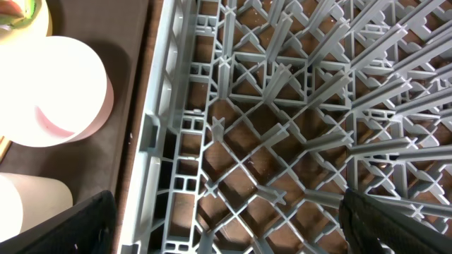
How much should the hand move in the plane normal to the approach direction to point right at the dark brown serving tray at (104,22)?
Left 16.1 cm, up 7.1 cm
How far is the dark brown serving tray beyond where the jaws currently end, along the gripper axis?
25.9 cm
